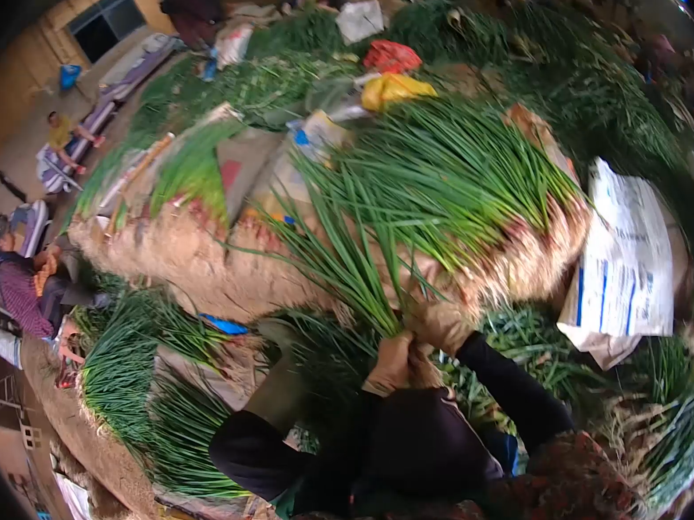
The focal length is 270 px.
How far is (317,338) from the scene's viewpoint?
0.733m

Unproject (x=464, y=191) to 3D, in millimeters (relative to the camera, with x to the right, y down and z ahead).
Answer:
(265, -156, 561)

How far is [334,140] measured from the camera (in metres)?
0.753

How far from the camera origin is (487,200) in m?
0.545

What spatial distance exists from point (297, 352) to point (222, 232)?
0.377m

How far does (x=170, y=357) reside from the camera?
2.787 feet

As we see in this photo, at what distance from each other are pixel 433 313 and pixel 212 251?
54.9 cm

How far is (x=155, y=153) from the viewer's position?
93.7cm

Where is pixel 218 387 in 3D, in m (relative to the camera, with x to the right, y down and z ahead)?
(-0.455, 0.446, 0.803)

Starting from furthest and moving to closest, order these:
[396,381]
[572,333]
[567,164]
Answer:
1. [567,164]
2. [572,333]
3. [396,381]

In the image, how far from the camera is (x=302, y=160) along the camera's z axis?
0.719 metres

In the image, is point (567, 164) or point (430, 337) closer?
point (430, 337)

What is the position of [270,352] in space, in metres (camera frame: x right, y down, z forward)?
(-0.249, 0.300, 0.824)

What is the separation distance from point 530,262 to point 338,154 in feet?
1.910

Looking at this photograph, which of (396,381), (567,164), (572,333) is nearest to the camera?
(396,381)

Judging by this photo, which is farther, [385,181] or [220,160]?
[220,160]

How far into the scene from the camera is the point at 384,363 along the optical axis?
1.370 feet

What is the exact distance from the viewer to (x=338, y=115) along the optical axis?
1.034 metres

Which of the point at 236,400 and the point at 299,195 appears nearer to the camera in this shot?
the point at 299,195

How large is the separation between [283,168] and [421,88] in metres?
0.847

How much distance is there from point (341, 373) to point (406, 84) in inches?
47.75

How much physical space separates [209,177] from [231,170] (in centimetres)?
6.9

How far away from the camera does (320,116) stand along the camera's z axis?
872mm
